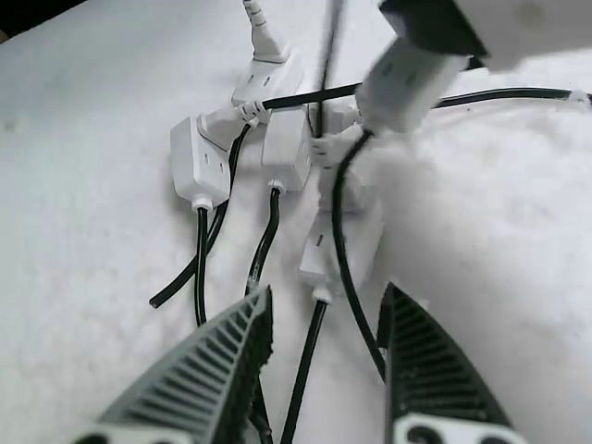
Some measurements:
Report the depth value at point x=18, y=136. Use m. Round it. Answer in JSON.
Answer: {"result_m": 0.29}
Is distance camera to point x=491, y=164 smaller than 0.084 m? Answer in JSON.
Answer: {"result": false}
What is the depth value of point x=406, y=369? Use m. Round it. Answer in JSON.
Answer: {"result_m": 0.10}
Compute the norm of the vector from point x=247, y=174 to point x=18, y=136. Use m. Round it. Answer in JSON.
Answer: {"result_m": 0.17}
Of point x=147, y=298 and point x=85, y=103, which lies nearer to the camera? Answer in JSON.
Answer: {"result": "point x=147, y=298"}
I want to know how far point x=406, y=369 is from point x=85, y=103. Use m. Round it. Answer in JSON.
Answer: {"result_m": 0.27}
